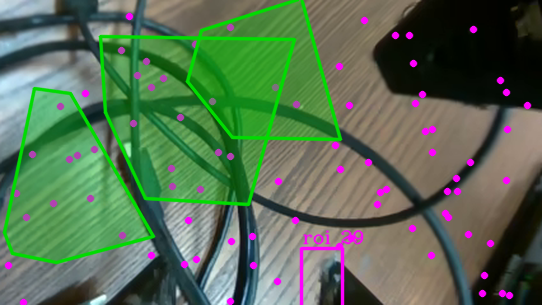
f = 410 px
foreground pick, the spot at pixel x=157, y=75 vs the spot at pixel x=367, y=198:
The spot at pixel x=157, y=75.
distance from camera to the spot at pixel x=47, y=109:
183 mm.
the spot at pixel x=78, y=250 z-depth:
191 mm.
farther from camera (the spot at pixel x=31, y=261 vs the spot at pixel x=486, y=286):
The spot at pixel x=486, y=286.
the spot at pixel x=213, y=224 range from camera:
230 mm.
